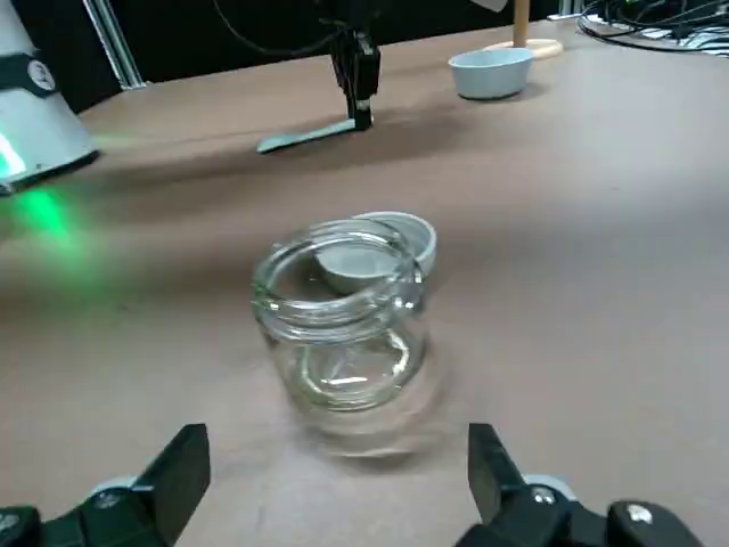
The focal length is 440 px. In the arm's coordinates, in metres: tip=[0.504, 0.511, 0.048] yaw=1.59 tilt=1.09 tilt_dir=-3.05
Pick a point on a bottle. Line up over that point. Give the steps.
Bottle: at (343, 320)
Spot straight below the gripper: (362, 502)
Error right in the image ≈ -0.002 m
Error up in the image ≈ 0.061 m
Image right, in the arm's axes = (cos(yaw), sin(yaw)) = (cos(1.59), sin(1.59)) = (-0.019, 1.000)
Image up, in the arm's axes = (-sin(yaw), cos(yaw)) = (-1.000, -0.019)
Move = error right * image right + error up * image up = -0.002 * (-0.019, 1.000) + 0.061 * (-1.000, -0.019) = (-0.061, -0.003) m
Target = tip + move = (0.504, 0.511) + (-0.061, -0.003) = (0.443, 0.508) m
Distance to move = sqrt((-0.061)^2 + (-0.003)^2) = 0.061 m
Lined up to begin with (within 0.02 m)? 0.061 >= 0.02, so no
